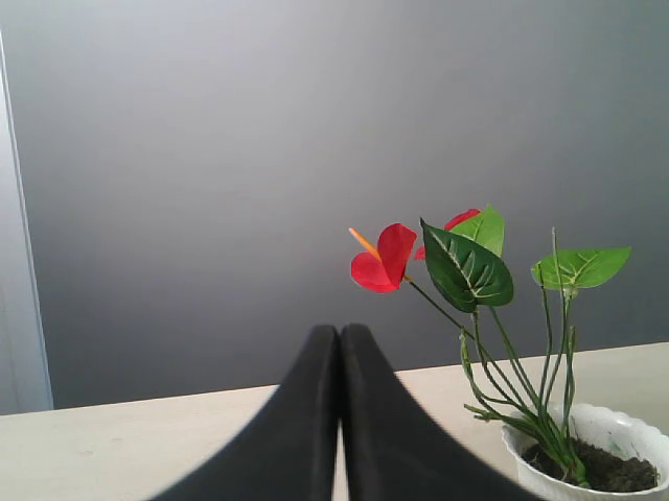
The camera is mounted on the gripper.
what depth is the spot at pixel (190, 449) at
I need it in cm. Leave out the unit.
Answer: 59.0
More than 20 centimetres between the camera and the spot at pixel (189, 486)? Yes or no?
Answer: No
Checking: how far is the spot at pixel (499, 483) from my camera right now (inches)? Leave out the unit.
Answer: 2.4
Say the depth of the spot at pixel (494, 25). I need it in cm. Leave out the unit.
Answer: 76.7
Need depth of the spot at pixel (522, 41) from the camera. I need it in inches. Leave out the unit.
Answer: 30.8
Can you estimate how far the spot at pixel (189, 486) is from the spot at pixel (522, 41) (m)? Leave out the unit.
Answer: 0.843
